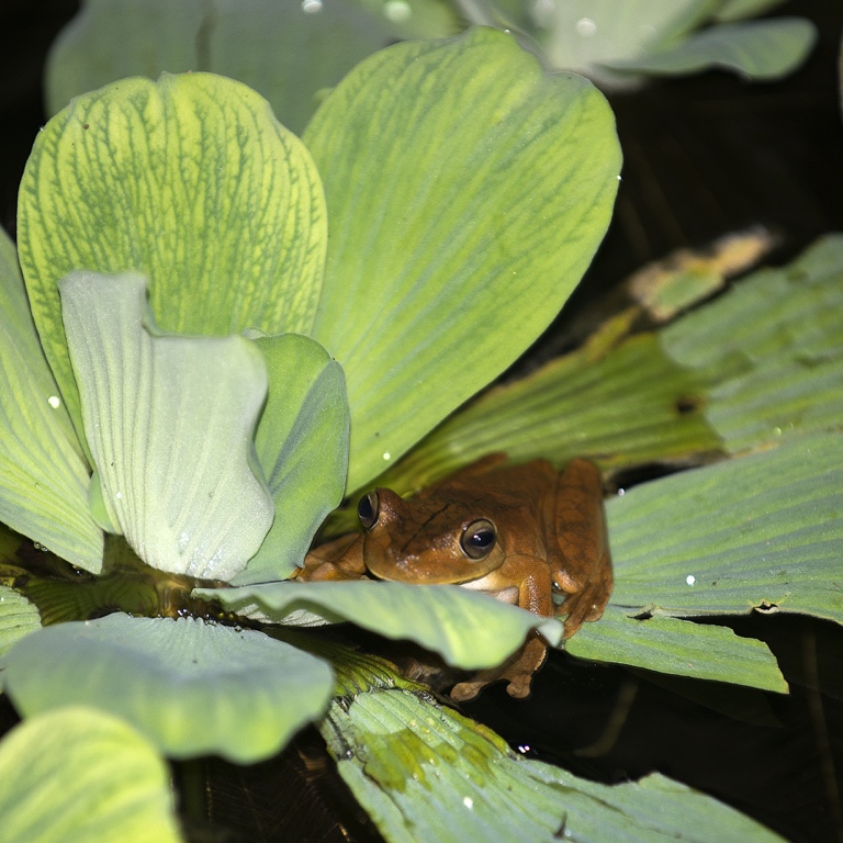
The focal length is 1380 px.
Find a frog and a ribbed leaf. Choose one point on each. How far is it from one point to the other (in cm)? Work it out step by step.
Frog: pixel (489, 547), depth ≈ 20.2 cm
Ribbed leaf: pixel (450, 224), depth ≈ 19.3 cm
Offset in the image plane ≈ 4.6 cm
Depth offset = 20.2 - 19.3 = 0.9 cm
Straight-line distance = sqrt(offset in the image plane^2 + depth offset^2) = sqrt(4.6^2 + 0.9^2) = 4.7 cm
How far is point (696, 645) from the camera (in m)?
0.186
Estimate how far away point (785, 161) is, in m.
0.266
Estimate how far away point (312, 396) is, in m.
0.175
